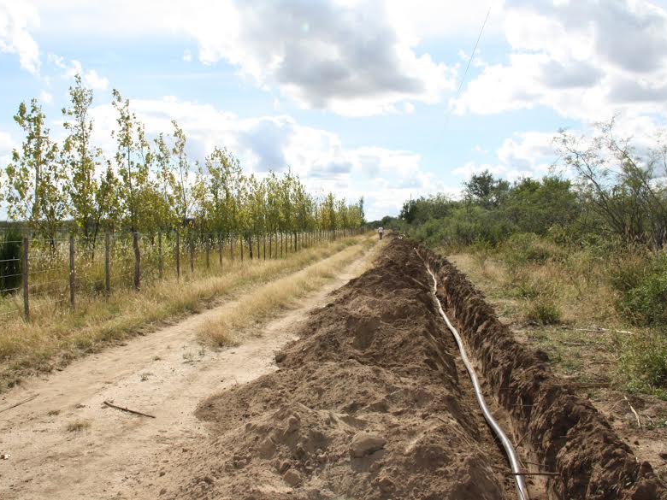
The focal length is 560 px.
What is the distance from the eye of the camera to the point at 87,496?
4.44 meters

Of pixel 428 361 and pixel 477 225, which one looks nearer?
pixel 428 361

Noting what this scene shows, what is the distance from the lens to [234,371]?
327 inches

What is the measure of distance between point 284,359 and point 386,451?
478 centimetres

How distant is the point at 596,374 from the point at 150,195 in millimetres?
13492

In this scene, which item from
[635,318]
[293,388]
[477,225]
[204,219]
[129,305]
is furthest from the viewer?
[477,225]

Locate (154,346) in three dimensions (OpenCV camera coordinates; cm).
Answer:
(-312, 168, 962)

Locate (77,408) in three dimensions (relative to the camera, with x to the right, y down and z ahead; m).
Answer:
(-2.99, 1.85, 6.44)

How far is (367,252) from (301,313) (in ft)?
94.0

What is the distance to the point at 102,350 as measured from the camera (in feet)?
30.1

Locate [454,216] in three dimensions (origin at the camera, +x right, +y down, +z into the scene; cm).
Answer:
(832, -229, 3836)

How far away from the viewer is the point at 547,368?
6702 millimetres

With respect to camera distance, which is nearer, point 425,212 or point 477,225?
point 477,225

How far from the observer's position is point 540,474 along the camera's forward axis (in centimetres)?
476

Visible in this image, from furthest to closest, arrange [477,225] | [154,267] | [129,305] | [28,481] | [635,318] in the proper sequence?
[477,225] → [154,267] → [129,305] → [635,318] → [28,481]

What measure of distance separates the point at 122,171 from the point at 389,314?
9.35 m

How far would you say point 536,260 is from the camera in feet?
54.2

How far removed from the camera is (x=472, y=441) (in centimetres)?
502

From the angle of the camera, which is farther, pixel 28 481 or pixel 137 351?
pixel 137 351

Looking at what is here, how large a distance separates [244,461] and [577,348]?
5.40 meters

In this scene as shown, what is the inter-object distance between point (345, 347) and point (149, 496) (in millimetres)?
4313

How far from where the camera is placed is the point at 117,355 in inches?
351

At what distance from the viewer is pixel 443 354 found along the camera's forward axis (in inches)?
343
